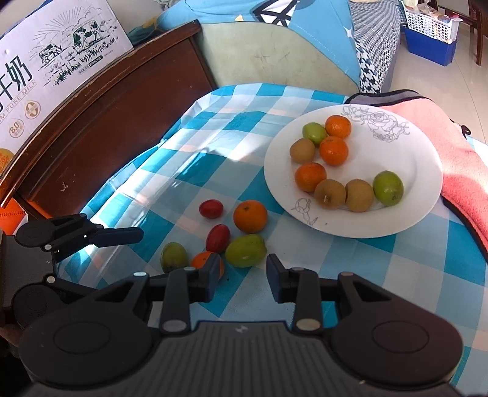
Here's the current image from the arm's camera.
Does the green fruit at (246, 251) measure less than 7 cm from side to side? Write 1 for yes and 0 for no.
1
Distance between the dark wooden headboard at (121, 113) and the red fruit at (210, 208) please
About 25.4 cm
